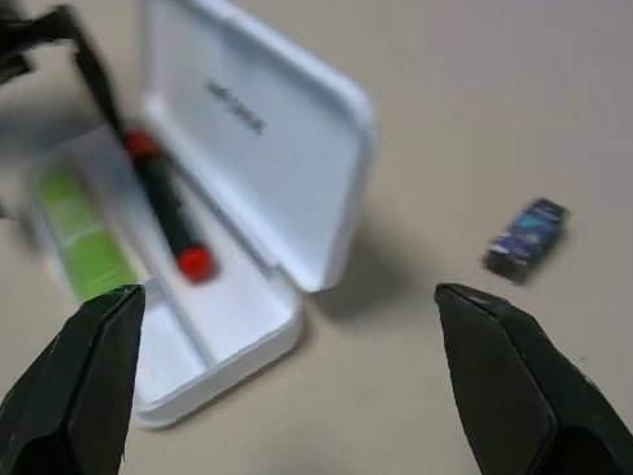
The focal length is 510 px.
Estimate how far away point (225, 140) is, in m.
0.246
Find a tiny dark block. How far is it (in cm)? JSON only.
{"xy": [529, 238], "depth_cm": 22.6}
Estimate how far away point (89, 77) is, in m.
0.265
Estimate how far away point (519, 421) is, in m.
0.086
